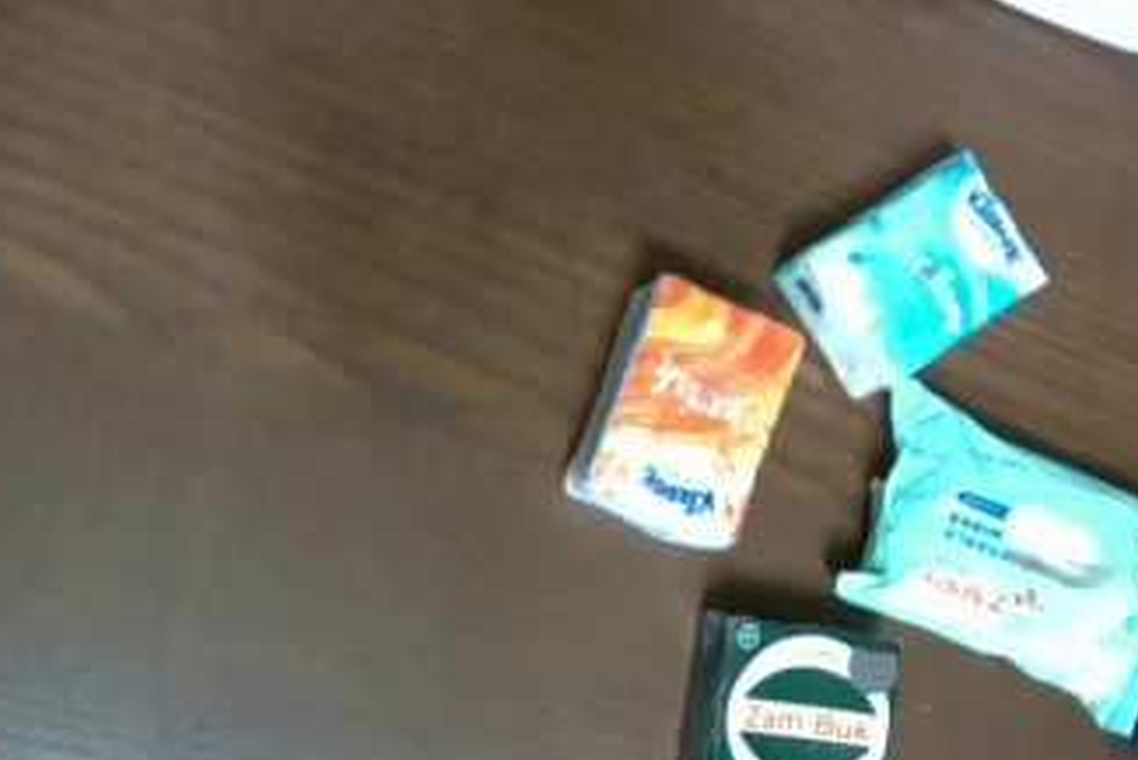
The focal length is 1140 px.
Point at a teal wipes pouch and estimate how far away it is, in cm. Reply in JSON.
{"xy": [1027, 558], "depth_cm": 37.0}
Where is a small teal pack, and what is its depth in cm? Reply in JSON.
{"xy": [905, 285], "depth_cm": 36.7}
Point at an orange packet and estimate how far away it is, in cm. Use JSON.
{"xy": [702, 365], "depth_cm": 35.1}
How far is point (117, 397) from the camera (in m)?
0.341
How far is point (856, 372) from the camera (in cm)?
37.5
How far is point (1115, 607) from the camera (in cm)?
37.7
